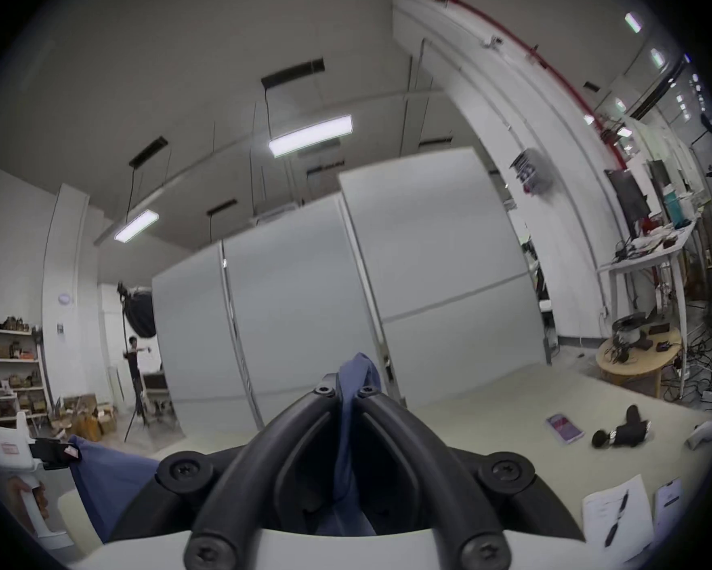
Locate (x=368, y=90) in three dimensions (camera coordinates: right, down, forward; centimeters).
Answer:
(30.9, -403.2, 366.0)

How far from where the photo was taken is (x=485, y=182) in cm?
157.5

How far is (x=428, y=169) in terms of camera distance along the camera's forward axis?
1612 millimetres

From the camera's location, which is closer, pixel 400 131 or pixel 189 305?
pixel 189 305

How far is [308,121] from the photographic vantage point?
334.7 centimetres

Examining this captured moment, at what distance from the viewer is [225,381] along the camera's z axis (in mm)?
1449

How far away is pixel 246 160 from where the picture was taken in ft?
15.84

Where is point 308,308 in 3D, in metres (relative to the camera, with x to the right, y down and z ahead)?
(-0.316, 0.155, 1.502)

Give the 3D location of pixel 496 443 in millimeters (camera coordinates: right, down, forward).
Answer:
(441, 489, 516)

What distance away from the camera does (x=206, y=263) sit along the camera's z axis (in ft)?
5.29

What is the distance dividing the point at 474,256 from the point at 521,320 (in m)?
0.59

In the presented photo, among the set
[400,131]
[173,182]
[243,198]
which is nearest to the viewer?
[173,182]

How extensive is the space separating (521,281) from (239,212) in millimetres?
7803

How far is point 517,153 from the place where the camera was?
5.386 feet

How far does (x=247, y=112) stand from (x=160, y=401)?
563.9cm

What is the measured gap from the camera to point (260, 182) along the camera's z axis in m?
5.82

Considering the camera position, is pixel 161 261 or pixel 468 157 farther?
pixel 161 261

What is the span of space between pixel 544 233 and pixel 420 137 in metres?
5.03

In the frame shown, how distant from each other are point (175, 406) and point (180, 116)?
4895 millimetres

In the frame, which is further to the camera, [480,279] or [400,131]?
[400,131]

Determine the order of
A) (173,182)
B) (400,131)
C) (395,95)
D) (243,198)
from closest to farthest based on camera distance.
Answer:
(173,182), (395,95), (400,131), (243,198)

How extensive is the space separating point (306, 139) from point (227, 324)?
2.61 metres

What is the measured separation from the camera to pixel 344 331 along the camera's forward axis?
1.46 meters
